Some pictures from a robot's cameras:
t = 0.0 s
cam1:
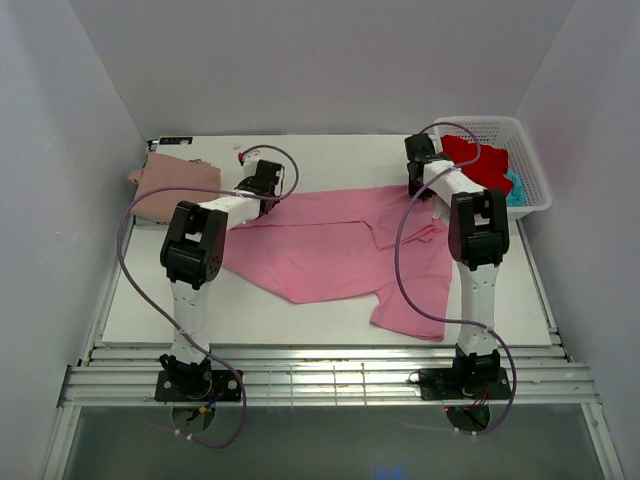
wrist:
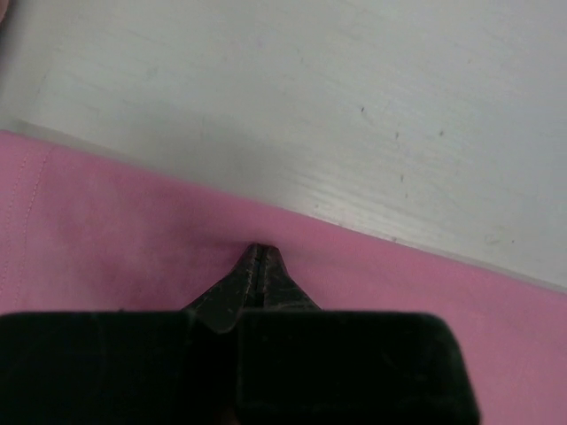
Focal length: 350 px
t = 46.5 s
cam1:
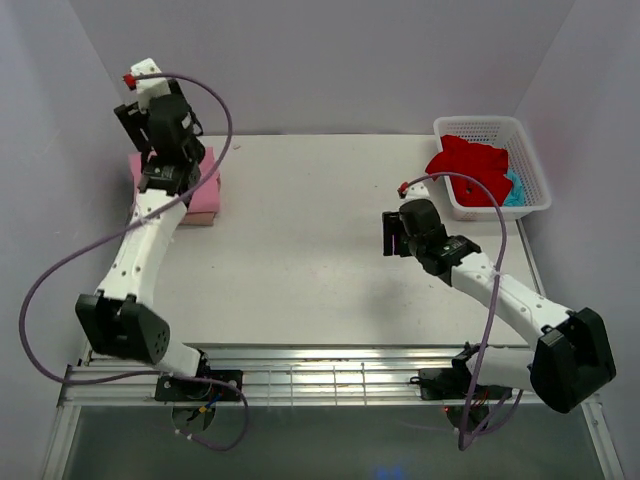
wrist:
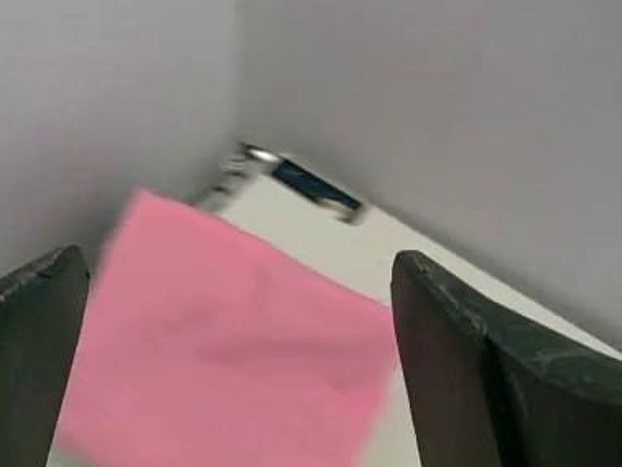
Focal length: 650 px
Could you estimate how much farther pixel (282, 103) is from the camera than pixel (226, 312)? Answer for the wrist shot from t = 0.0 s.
7.2 centimetres
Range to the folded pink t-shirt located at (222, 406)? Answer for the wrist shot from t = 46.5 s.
46.8 centimetres
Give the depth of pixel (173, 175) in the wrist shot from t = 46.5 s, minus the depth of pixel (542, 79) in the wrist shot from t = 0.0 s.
42.7 centimetres
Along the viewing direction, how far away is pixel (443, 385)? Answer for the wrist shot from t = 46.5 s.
11.1 centimetres
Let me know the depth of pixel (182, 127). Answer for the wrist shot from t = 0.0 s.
15.0 centimetres
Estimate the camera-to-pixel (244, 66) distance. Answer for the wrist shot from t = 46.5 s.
59.2 centimetres
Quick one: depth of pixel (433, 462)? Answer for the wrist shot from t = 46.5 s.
11.8 centimetres
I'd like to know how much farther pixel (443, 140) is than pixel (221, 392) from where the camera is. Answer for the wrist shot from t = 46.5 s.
8.6 centimetres
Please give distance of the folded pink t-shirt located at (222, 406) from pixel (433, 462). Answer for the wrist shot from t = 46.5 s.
36.9 centimetres
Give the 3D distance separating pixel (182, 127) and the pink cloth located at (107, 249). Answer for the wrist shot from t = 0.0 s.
6.2 centimetres
